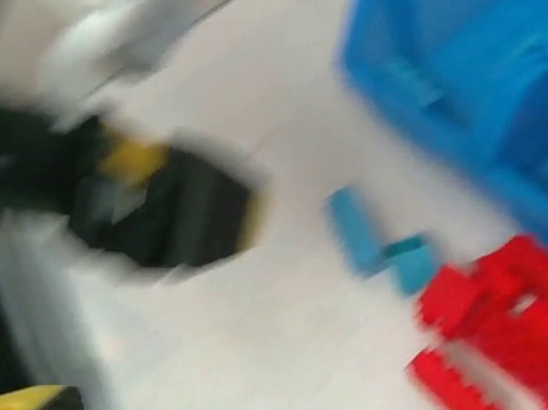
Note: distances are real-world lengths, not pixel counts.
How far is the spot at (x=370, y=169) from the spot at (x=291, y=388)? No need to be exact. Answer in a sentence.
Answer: A straight line from the spot at (x=370, y=169) to the spot at (x=291, y=388) would be 190 mm long.
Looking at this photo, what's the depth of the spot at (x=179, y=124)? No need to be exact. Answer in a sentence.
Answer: Along the camera's viewing axis, the spot at (x=179, y=124) is 579 mm out.
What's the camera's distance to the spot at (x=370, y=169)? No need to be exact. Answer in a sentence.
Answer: The spot at (x=370, y=169) sits 484 mm from the camera.
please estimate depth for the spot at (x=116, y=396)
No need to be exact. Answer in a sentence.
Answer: In camera coordinates, the spot at (x=116, y=396) has a depth of 451 mm.
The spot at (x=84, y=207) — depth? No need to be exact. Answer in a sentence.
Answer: The spot at (x=84, y=207) lies at roughly 266 mm from the camera.
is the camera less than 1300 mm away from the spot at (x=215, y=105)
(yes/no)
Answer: Yes.
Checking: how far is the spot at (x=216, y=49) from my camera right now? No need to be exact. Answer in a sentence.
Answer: Looking through the camera, the spot at (x=216, y=49) is about 619 mm away.
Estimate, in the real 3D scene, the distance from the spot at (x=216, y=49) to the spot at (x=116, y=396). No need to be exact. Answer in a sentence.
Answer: The real-world distance between the spot at (x=216, y=49) and the spot at (x=116, y=396) is approximately 360 mm.
